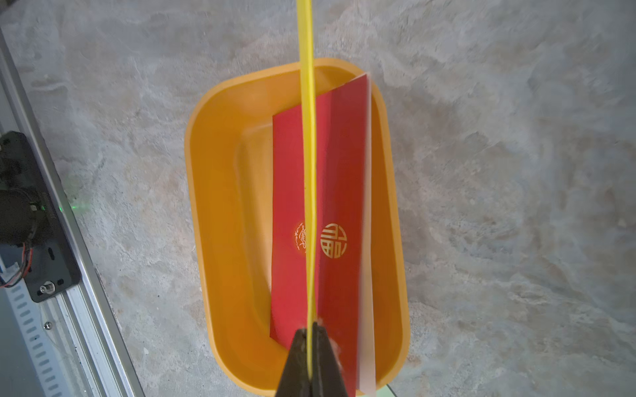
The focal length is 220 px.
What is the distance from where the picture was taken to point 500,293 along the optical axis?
0.717 feet

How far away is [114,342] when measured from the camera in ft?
0.946

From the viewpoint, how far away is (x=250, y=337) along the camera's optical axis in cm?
23.2

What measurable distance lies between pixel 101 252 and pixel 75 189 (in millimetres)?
86

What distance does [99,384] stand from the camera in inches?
11.49

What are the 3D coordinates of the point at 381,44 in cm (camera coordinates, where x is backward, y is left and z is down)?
(-23.1, -7.6, -16.0)

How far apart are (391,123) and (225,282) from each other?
22.8 cm

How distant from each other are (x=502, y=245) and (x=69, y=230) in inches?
20.14

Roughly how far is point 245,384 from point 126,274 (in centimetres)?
21.4

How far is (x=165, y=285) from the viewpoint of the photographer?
0.276 meters

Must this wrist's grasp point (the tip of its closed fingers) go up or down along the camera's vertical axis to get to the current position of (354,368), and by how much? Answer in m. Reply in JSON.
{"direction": "down", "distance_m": 0.036}

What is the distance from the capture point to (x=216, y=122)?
0.722 feet

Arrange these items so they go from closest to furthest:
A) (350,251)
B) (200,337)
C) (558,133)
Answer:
(350,251) → (558,133) → (200,337)

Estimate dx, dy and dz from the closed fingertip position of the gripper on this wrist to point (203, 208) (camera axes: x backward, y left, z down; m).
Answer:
(-0.115, 0.099, -0.052)

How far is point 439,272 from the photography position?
22.7cm

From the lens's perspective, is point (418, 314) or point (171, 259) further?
point (171, 259)

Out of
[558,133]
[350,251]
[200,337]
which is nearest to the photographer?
[350,251]

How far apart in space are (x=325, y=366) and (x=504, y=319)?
247mm

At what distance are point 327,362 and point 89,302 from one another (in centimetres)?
37.4

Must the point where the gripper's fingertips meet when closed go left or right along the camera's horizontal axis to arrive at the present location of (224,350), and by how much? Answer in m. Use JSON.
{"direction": "left", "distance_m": 0.076}

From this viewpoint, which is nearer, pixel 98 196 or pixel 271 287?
pixel 271 287

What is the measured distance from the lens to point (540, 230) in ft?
0.696

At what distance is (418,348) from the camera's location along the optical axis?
0.760 ft

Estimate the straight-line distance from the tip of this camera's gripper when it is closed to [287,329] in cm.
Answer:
13.3

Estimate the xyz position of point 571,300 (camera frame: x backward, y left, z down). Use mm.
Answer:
(-210, -248, 79)

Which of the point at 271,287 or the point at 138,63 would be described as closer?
the point at 271,287

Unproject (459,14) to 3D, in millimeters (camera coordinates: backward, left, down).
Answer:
(-219, -149, -179)
